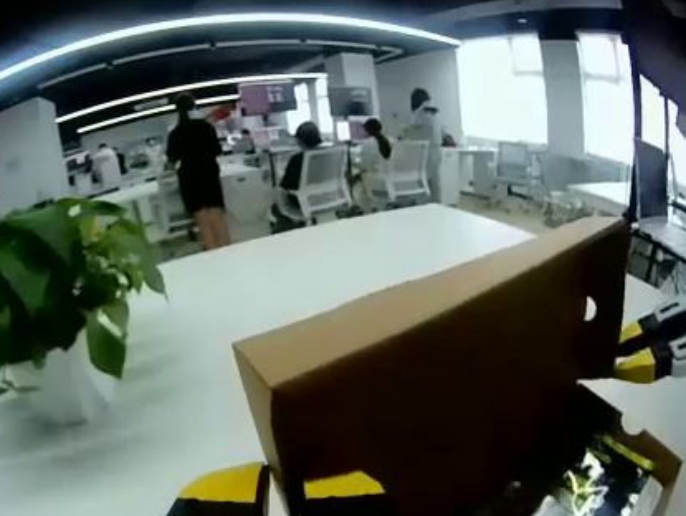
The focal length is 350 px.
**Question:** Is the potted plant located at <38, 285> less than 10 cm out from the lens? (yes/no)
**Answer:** No.

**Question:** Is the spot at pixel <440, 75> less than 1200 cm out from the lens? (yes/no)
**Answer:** Yes.

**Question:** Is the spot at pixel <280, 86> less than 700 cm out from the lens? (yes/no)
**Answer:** Yes.

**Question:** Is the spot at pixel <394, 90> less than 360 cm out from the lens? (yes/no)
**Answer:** No.

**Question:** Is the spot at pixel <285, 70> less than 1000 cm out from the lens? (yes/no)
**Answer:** Yes.

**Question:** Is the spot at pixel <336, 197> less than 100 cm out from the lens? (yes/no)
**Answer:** No.

